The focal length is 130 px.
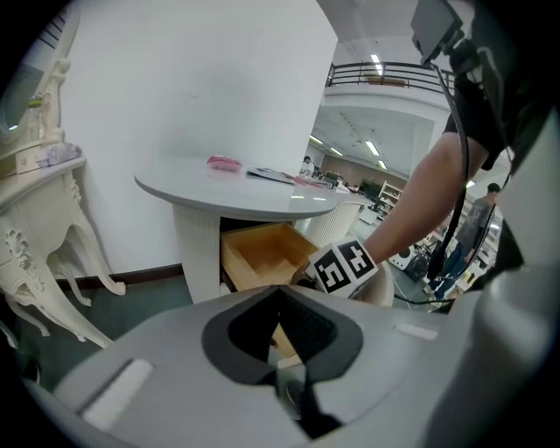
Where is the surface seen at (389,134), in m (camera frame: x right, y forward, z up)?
(3.016, 2.539, 2.442)

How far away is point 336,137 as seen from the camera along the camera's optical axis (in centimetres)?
430.5

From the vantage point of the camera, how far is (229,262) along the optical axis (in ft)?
0.896

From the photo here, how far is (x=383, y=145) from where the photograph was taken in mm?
3356

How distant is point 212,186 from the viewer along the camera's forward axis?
0.592 ft

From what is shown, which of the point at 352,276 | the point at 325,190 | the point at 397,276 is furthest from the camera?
the point at 397,276

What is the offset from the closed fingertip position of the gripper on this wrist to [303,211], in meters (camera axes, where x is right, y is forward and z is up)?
(0.028, 0.081, 0.072)

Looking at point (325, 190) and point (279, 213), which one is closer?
point (279, 213)

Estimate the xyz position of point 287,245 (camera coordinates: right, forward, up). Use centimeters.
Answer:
(2.9, 43.3, -7.1)

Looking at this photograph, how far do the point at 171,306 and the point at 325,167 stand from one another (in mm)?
6391

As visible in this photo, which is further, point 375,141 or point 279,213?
point 375,141

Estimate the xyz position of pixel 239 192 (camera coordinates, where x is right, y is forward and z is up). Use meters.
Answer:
(-0.058, 0.189, 0.048)

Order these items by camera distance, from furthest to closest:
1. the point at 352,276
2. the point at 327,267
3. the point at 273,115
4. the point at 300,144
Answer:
the point at 300,144 > the point at 273,115 > the point at 327,267 > the point at 352,276

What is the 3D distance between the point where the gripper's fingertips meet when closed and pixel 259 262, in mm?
303

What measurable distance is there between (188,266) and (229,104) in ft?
2.331

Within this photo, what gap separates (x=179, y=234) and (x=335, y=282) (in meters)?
0.362

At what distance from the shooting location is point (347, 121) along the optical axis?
2978mm

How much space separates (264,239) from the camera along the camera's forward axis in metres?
0.416

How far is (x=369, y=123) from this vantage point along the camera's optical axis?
258.2cm

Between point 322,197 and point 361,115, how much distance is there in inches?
149.83

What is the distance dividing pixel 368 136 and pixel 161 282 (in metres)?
5.548

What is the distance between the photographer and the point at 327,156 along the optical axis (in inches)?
209.24

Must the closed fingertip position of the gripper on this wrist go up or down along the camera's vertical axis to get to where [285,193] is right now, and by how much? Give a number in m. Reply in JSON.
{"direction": "up", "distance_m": 0.112}

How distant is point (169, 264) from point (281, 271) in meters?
0.778

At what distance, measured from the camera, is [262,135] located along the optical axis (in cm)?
66.3

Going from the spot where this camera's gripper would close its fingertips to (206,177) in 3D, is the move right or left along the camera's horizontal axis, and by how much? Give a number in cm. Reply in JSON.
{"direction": "left", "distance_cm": 14.3}

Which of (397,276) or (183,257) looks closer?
(183,257)
